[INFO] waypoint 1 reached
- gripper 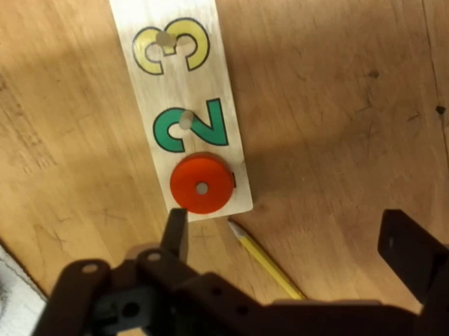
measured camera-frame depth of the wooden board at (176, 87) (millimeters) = 199
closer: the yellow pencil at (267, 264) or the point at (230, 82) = point at (230, 82)
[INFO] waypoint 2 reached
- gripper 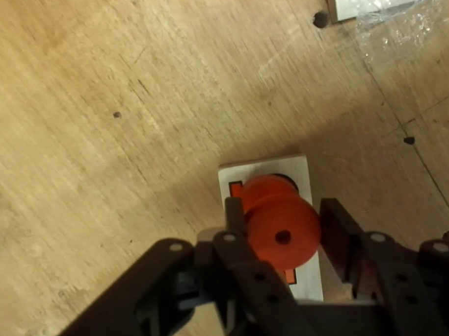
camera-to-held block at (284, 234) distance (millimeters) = 167
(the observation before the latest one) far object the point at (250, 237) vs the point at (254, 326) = point at (250, 237)
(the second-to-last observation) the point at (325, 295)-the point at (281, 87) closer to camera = point at (281, 87)
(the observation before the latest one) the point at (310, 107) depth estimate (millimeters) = 215
